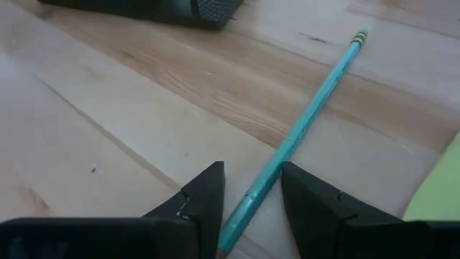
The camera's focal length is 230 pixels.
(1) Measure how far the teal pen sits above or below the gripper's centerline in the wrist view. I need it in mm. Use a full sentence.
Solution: In the end effector frame, the vertical misalignment between the approach axis and the teal pen is 5 mm down.
